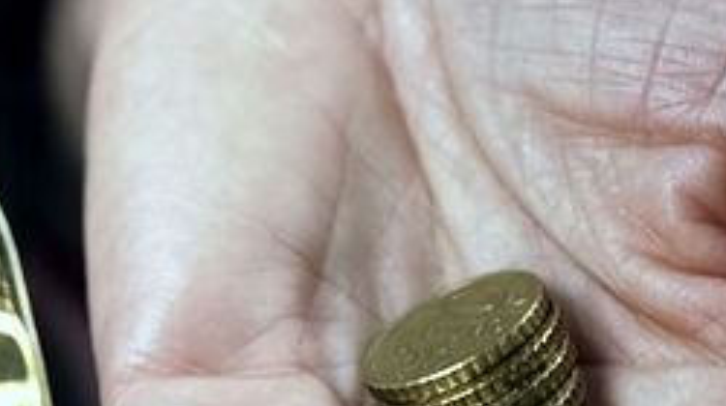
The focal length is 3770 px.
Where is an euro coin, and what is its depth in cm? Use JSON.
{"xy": [454, 337], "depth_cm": 41.0}
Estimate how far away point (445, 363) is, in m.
0.404
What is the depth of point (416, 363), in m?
0.408
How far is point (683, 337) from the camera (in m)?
0.420
